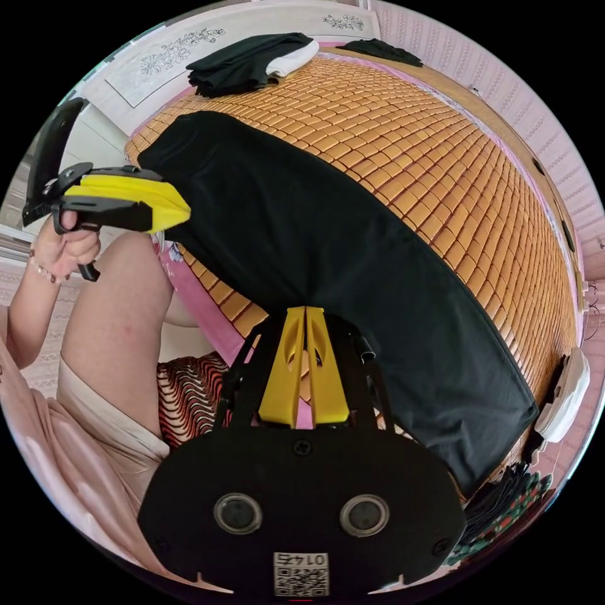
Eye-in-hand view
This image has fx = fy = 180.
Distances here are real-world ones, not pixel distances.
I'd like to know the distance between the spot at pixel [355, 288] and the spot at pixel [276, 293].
The distance is about 0.07 m.
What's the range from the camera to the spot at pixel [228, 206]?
Close to 0.16 m.
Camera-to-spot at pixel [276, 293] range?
That's 0.16 m.
